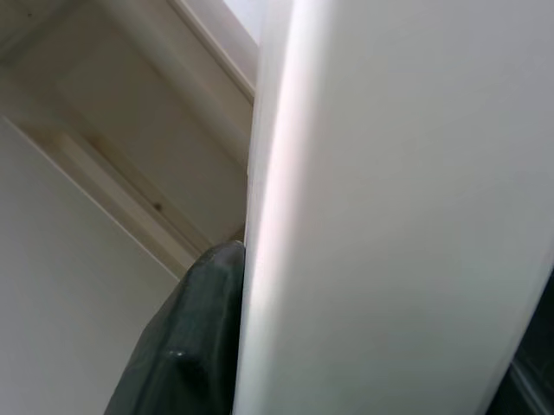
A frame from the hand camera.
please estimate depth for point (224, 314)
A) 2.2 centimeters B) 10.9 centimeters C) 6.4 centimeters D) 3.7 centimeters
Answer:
C) 6.4 centimeters
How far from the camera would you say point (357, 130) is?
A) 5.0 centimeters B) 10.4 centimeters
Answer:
A) 5.0 centimeters
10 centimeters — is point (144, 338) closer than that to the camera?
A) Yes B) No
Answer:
A) Yes
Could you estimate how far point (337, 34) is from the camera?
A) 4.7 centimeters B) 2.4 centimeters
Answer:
A) 4.7 centimeters
